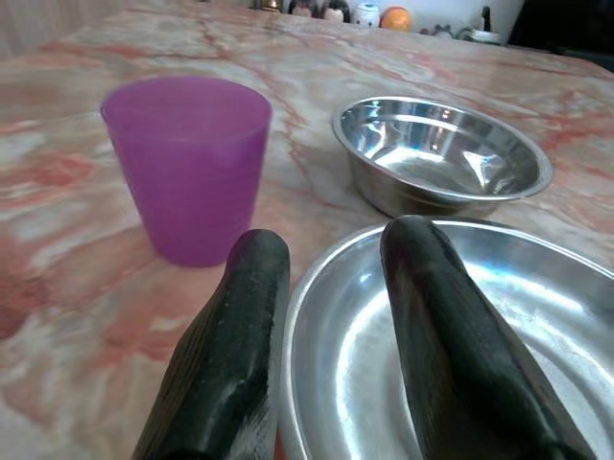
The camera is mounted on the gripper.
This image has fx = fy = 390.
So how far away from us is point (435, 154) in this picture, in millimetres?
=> 317 millimetres
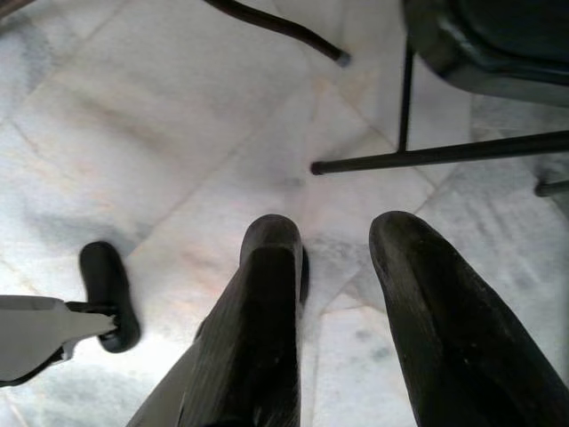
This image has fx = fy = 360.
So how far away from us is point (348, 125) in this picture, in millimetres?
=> 648 millimetres
